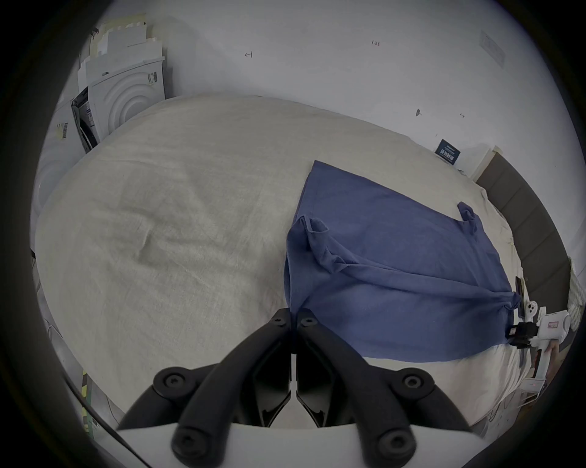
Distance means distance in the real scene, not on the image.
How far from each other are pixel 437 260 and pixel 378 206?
0.505 feet

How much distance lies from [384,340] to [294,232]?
0.173 metres

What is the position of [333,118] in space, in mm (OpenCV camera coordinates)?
(163, -481, 598)

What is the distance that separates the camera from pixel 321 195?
0.277 metres

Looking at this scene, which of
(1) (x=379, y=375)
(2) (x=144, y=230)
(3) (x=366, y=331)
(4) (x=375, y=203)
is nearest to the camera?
(1) (x=379, y=375)

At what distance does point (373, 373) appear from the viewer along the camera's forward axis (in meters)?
0.047

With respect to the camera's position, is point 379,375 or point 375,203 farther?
point 375,203

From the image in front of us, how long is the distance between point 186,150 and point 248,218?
0.847 feet

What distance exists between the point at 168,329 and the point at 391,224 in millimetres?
352

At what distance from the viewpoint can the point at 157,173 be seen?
0.260 metres

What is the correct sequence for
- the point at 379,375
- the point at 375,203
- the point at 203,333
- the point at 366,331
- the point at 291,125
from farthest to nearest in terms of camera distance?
1. the point at 291,125
2. the point at 375,203
3. the point at 366,331
4. the point at 203,333
5. the point at 379,375

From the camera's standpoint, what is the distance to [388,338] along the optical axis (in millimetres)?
163

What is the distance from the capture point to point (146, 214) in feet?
0.679

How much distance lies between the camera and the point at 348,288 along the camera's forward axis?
0.191m

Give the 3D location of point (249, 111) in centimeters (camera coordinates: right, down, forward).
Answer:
(-15.9, -44.9, 51.1)

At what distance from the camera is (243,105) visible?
1.812 feet

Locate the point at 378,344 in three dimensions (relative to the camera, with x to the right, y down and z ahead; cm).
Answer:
(9.9, 12.7, 15.8)

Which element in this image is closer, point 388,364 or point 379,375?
point 379,375

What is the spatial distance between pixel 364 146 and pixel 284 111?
0.339 meters

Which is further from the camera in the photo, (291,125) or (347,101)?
(347,101)

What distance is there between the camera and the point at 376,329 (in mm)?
167

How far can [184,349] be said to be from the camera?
129 mm

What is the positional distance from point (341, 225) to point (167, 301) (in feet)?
0.820
